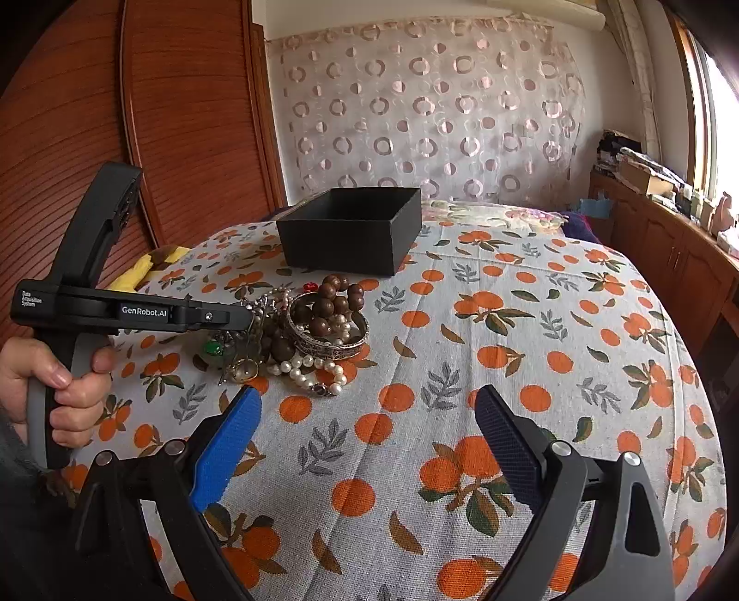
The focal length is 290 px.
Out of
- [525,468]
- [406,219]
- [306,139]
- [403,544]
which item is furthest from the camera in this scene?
[306,139]

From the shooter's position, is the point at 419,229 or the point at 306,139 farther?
the point at 306,139

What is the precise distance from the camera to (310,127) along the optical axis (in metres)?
1.90

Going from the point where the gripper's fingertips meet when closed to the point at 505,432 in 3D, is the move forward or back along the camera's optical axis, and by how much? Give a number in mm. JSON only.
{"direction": "back", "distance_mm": 48}

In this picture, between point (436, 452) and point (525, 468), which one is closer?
point (525, 468)

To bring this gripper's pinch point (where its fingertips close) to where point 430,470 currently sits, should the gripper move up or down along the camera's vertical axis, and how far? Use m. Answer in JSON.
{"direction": "down", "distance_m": 0.043}

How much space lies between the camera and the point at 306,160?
2.08 meters

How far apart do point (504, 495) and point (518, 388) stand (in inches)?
2.75

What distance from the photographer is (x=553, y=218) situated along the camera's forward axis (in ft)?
3.63

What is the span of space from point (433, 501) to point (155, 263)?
2.317 ft

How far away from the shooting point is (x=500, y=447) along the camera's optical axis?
82 mm

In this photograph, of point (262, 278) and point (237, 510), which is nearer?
point (237, 510)

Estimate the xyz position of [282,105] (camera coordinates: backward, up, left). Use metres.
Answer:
(-1.809, 1.692, 0.701)

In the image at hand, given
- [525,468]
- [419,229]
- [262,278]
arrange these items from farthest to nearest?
[419,229] > [262,278] > [525,468]

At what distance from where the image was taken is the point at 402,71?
1466 millimetres

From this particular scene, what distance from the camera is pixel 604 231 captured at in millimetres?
1265

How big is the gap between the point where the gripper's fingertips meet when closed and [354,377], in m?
0.05

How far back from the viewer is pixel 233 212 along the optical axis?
1108 mm

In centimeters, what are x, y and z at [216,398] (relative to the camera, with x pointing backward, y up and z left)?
(-17.2, -6.0, 10.6)

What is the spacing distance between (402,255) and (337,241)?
0.07 m

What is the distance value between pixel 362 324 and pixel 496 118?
81.48 inches

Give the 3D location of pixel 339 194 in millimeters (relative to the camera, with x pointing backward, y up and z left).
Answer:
(-361, 158, 39)

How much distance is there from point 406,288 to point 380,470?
16.3 cm

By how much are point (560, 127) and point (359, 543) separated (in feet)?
7.54

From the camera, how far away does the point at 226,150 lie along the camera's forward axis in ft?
3.19

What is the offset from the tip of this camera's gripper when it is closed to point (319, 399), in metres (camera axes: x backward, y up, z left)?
(-0.039, -0.017, 0.031)

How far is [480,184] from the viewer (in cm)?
183.5
